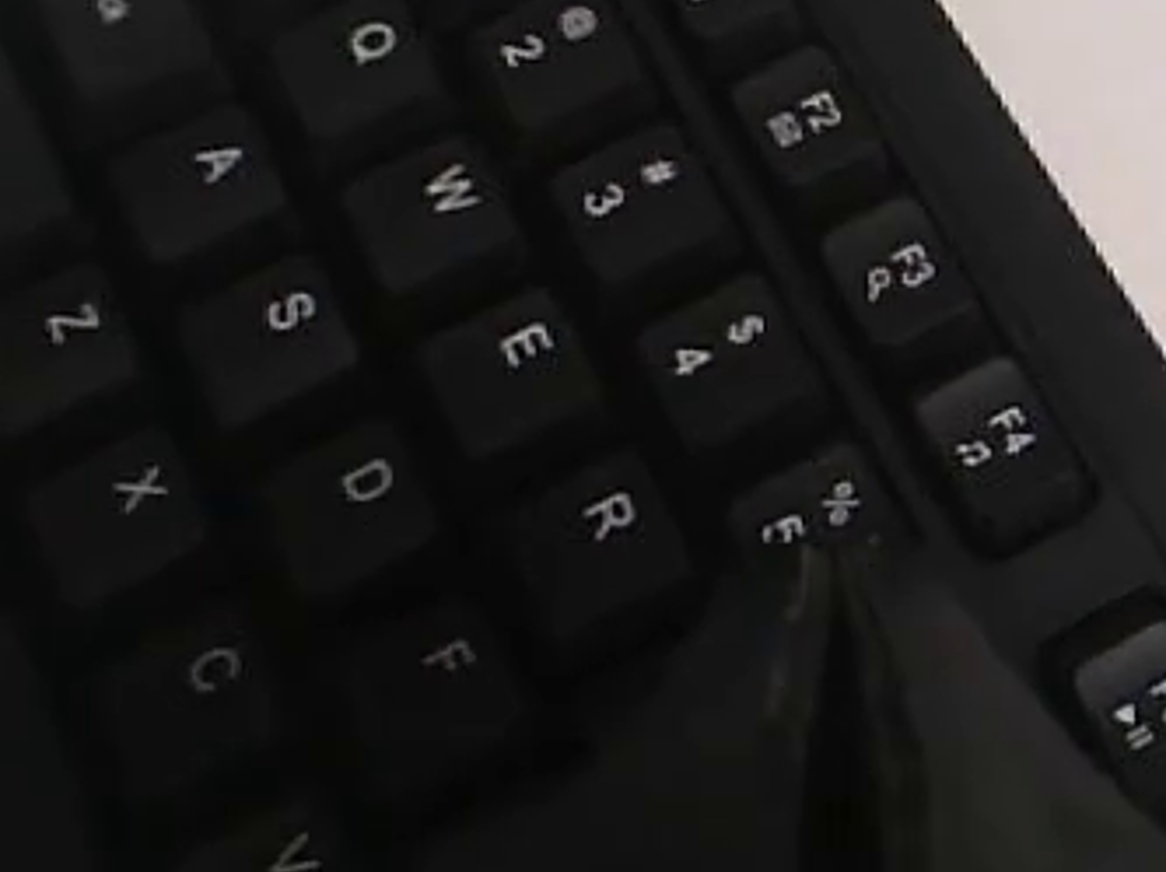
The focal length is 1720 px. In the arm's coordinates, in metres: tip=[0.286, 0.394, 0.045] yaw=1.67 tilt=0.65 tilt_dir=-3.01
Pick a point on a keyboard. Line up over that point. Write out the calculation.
Keyboard: at (411, 204)
Going straight down, the gripper lands at: (824, 773)
Error right in the image ≈ -0.043 m
Error up in the image ≈ 0.056 m
Image right, in the arm's axes = (cos(yaw), sin(yaw)) = (cos(1.67), sin(1.67)) = (-0.099, 0.995)
Image up, in the arm's axes = (-sin(yaw), cos(yaw)) = (-0.995, -0.099)
Move = error right × image right + error up × image up = -0.043 × (-0.099, 0.995) + 0.056 × (-0.995, -0.099) = (-0.051, -0.048) m
Target = tip + move = (0.286, 0.394) + (-0.051, -0.048) = (0.235, 0.346) m
Length of the move = √((-0.051)² + (-0.048)²) = 0.070 m
Already lined up (within 0.02 m)? 0.070 ≥ 0.02, so no
